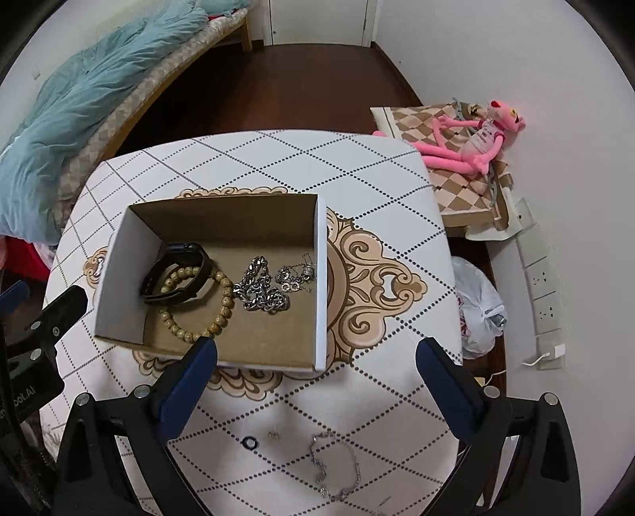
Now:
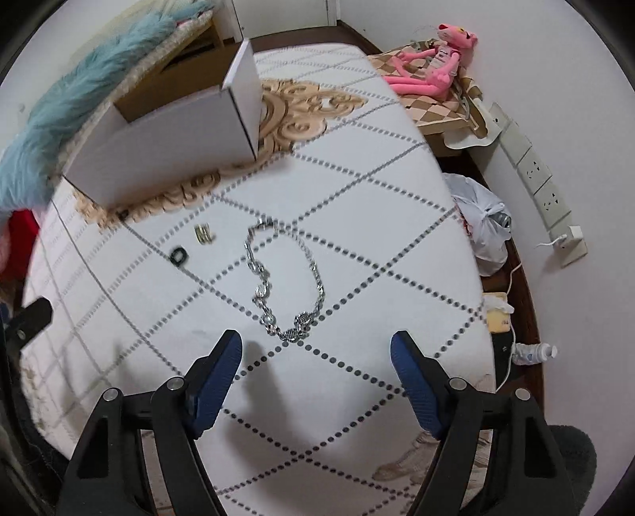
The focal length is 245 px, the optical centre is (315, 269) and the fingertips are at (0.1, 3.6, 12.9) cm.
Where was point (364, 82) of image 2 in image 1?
[428, 245]
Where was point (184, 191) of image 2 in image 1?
[244, 378]
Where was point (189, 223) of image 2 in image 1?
[255, 415]
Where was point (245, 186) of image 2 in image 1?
[307, 393]
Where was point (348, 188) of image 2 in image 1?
[392, 408]
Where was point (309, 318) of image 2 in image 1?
[349, 490]
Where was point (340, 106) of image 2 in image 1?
[401, 294]
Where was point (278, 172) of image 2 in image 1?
[337, 384]
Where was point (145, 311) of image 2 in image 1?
[222, 471]
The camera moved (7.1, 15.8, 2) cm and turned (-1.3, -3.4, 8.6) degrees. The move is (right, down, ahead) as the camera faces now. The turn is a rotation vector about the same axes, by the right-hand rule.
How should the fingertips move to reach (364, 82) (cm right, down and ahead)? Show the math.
In image 1: (428, 245)
Lens distortion: too large to triangulate
Estimated depth ≈ 20.8 cm
Right of the camera ≈ 5.4 cm
Down from the camera ≈ -20.7 cm
Offset = (right, down, depth) − fingertips = (5.4, -20.7, 20.8) − (0.1, 3.6, 12.9) = (5.3, -24.3, 7.9) cm
Would closing now pinch that exact spot? no
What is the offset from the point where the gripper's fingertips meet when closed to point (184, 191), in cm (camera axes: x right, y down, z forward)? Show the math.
In image 1: (244, 378)
Lens distortion: too large to triangulate
Estimated depth ≈ 17.2 cm
Right of the camera ≈ -10.7 cm
Down from the camera ≈ -6.4 cm
Offset = (right, down, depth) − fingertips = (-10.7, -6.4, 17.2) − (0.1, 3.6, 12.9) = (-10.8, -10.0, 4.3) cm
Would closing now pinch that exact spot? no
